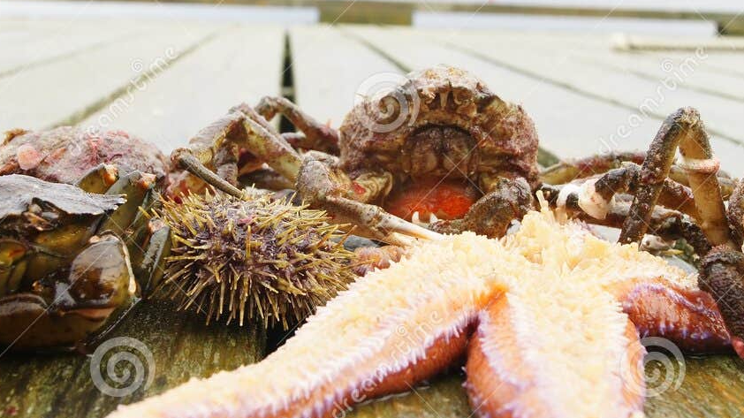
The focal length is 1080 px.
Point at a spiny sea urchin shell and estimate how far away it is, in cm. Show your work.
Pixel: (252, 257)
Endpoints: (172, 247), (352, 270)
Apparent size = sqrt((352 - 172)**2 + (270 - 247)**2) = 181 px
Real size ~ 4.2 cm
Distance from the camera = focal length * real size / apparent size = 1080 * 4.2 / 181 = 25.1 cm
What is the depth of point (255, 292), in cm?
24.8
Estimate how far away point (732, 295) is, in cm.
22.6
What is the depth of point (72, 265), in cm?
23.0
